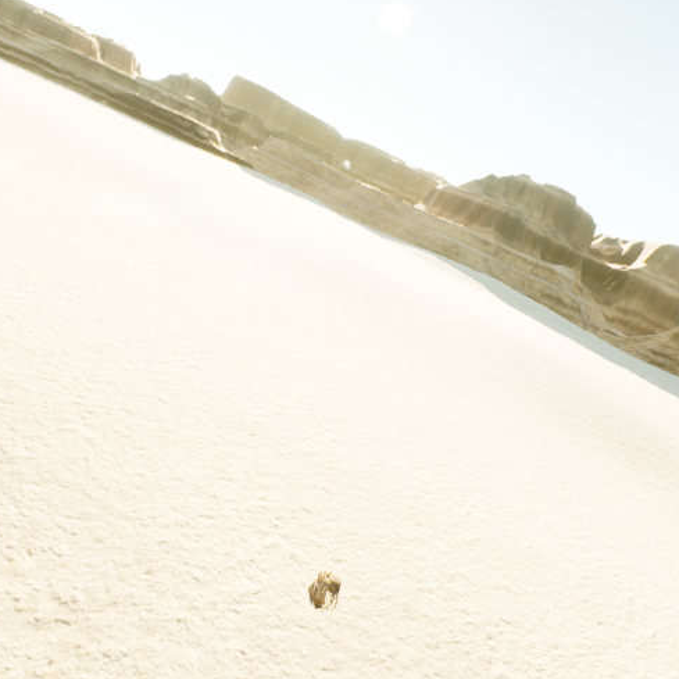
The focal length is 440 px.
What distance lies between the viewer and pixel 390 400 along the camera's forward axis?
14155mm

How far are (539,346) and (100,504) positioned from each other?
40510mm

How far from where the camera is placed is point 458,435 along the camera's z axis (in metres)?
14.1

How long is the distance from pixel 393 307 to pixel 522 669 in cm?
2178

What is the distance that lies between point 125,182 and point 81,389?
76.3ft

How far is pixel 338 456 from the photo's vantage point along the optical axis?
997 cm

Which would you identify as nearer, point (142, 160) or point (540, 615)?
point (540, 615)

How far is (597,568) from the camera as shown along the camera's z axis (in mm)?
10812

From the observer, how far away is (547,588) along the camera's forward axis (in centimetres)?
927

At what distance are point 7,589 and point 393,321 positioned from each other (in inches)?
823

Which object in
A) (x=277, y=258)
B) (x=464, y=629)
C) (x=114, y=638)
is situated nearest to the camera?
(x=114, y=638)

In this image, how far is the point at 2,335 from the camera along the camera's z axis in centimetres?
827

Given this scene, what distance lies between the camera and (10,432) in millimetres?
6448

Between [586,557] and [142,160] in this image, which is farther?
[142,160]

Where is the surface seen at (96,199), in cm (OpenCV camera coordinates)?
(-1161, -671, 2008)

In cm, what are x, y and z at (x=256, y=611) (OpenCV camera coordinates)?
(-108, 344, 591)

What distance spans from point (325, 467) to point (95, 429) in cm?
445

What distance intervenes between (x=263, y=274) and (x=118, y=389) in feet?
43.8

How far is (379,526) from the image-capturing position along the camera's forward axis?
8.52m

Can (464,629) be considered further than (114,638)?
Yes

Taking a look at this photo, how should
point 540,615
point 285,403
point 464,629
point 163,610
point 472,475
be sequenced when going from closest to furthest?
point 163,610 → point 464,629 → point 540,615 → point 285,403 → point 472,475

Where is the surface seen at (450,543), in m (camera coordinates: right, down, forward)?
(2.11, 3.90, 9.08)

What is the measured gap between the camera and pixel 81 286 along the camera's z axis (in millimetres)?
11524
